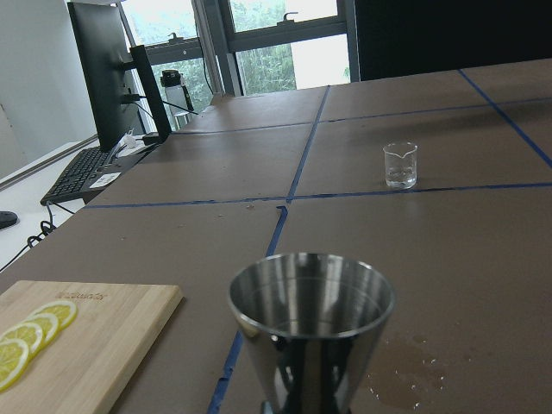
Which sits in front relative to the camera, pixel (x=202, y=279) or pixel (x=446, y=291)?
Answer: I'd say pixel (x=446, y=291).
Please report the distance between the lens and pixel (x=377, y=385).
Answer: Looks like 32.8 cm.
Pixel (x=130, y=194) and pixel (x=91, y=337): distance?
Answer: Roughly 41.1 cm.
